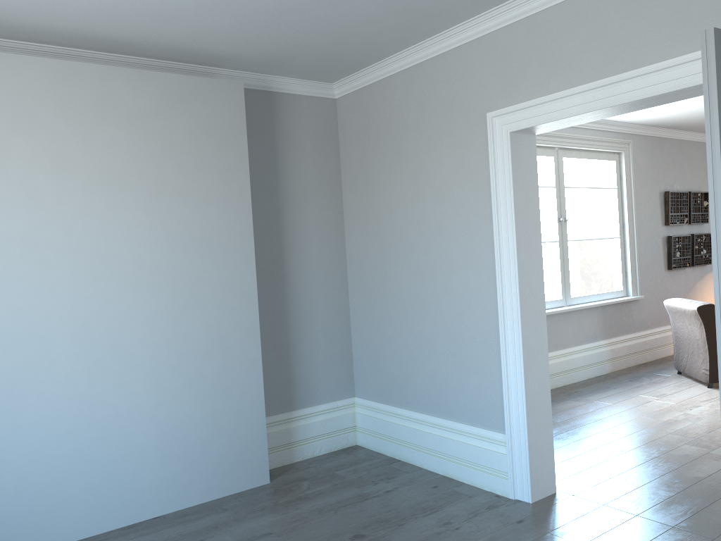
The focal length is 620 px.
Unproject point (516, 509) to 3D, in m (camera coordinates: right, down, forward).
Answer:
(0.85, 1.33, 3.42)

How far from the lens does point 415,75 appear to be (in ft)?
13.3

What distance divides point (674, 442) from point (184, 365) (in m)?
3.38

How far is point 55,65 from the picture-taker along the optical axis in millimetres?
3365

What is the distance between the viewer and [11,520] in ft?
10.5

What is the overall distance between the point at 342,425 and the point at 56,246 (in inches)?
94.3

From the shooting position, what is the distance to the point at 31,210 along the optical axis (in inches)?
129

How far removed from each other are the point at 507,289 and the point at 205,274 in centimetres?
181

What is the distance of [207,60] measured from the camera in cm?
398

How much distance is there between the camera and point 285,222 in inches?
177

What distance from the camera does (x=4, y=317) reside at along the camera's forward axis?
3.20 meters

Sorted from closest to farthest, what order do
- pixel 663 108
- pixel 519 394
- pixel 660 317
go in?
pixel 519 394, pixel 663 108, pixel 660 317

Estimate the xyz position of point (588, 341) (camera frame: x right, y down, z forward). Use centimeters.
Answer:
(243, 80, 664)

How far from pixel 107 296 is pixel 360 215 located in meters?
1.89

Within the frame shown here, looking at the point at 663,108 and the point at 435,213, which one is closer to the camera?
the point at 435,213

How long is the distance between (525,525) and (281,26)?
2.97m

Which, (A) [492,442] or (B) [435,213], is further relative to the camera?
(B) [435,213]

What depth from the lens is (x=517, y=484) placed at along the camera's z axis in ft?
11.6

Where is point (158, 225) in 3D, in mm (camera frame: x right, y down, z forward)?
(-1188, -239, 3676)

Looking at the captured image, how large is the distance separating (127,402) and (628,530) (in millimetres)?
2740

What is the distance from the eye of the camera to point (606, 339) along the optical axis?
682cm

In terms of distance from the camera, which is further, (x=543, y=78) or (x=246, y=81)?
(x=246, y=81)

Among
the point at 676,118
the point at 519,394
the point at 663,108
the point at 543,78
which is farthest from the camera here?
the point at 676,118
